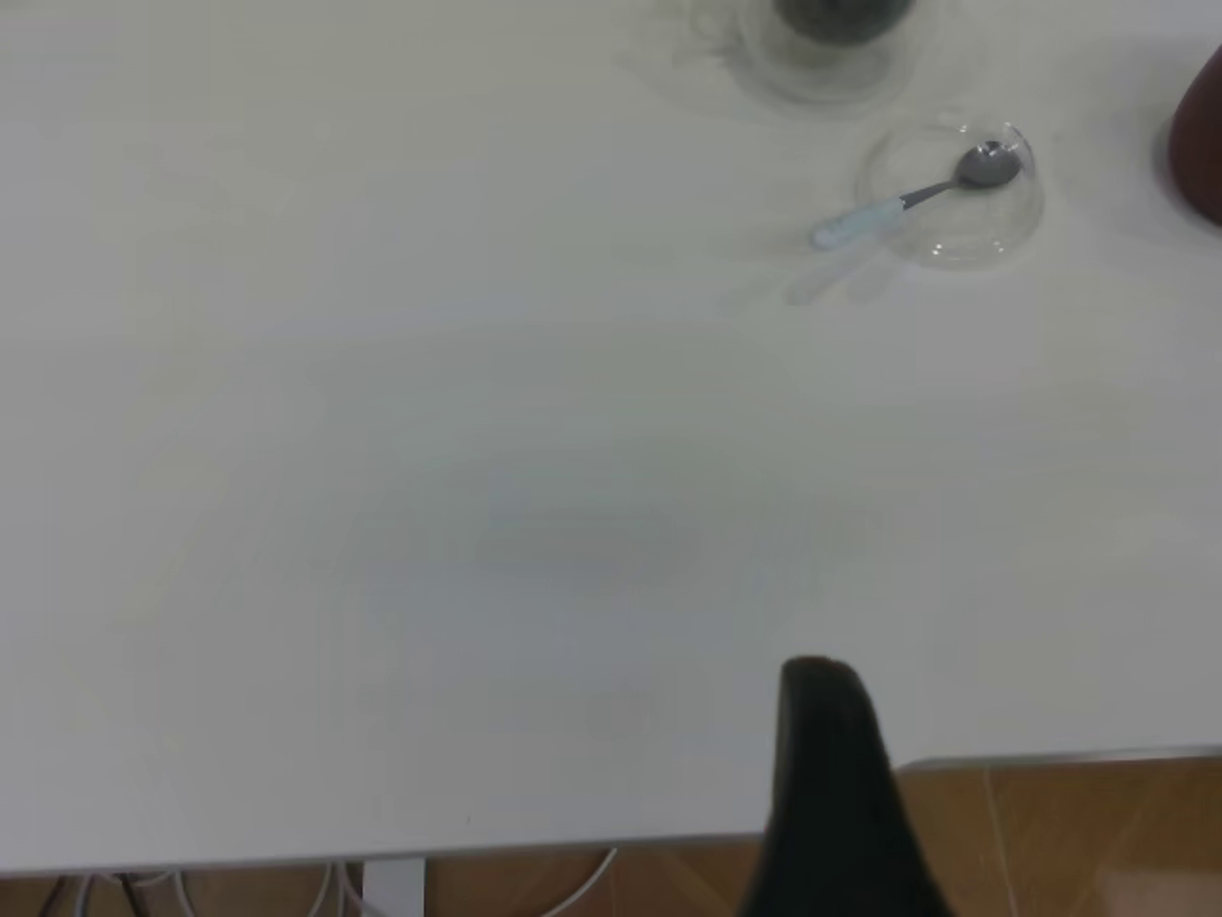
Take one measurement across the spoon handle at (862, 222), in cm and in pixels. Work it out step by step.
True span ≈ 7.9 cm
Endpoints: (811, 242), (956, 186)
Apparent span = sqrt((956 - 811)^2 + (242 - 186)^2) = 155 px
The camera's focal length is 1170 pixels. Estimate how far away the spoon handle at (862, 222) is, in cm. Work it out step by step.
Distance from the camera = focal length * true span / apparent span = 1170 * 7.9 / 155 = 59.6 cm
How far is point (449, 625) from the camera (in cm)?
48.2
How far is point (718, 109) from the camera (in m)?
0.598
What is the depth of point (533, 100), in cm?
59.9
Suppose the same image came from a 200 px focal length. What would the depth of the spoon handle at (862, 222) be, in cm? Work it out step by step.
Distance from the camera = focal length * true span / apparent span = 200 * 7.9 / 155 = 10.2 cm
